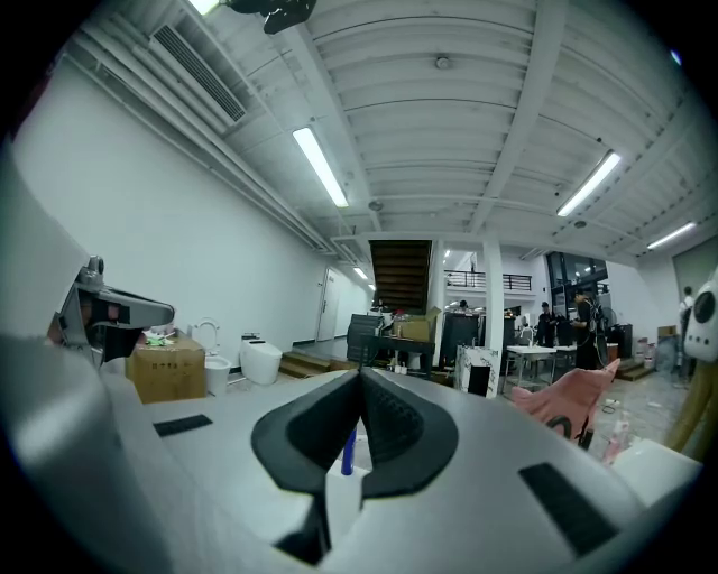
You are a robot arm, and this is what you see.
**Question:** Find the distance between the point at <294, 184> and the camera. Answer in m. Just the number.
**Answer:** 2.31

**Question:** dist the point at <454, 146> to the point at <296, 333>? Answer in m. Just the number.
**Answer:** 4.14

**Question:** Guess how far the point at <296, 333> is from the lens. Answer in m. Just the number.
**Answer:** 3.51

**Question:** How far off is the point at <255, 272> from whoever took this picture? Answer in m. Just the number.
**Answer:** 2.41

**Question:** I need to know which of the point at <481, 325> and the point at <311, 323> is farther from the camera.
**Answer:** point at <311, 323>

